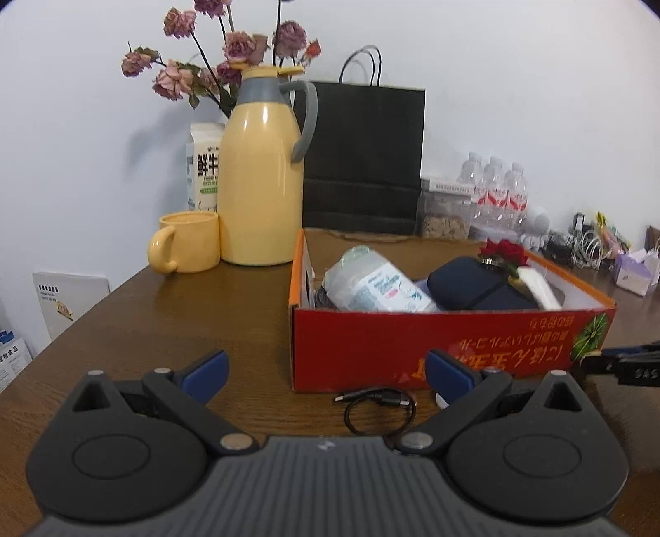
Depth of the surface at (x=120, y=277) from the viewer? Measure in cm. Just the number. 74.3
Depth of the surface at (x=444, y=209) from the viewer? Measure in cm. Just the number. 56.8
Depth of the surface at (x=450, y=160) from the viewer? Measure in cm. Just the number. 65.1
